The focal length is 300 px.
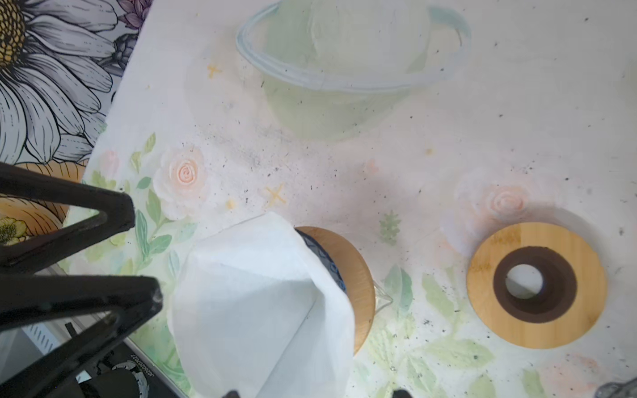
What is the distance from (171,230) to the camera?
1.347 feet

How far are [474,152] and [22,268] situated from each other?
0.345 m

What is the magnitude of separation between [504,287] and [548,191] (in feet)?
0.311

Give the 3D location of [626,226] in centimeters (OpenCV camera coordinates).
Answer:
(26.2, 2.3, 25.7)

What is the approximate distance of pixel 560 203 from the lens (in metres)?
0.274

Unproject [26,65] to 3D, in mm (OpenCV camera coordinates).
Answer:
(-396, -167, 428)

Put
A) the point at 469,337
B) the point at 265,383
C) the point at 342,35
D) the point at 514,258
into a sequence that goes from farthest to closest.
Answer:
the point at 342,35 → the point at 469,337 → the point at 514,258 → the point at 265,383

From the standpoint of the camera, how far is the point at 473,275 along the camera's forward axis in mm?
264

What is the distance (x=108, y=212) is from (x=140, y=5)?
509 millimetres

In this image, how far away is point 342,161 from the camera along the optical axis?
13.61 inches

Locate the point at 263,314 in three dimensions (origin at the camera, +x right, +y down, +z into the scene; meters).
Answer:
(-0.037, 0.072, 0.193)

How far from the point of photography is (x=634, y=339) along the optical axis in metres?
0.242

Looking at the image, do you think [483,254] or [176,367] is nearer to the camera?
[483,254]

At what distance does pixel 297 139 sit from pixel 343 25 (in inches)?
5.13

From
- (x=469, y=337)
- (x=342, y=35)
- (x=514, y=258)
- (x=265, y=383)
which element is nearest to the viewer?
(x=265, y=383)

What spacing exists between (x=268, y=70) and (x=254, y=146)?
90 mm

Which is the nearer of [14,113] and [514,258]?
[514,258]

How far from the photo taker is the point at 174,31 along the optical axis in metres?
0.452

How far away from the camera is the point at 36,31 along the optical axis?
42.6cm

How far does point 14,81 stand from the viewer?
0.422m

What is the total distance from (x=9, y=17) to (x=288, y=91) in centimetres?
36.0

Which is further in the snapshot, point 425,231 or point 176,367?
point 176,367

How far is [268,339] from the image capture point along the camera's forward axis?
183 mm
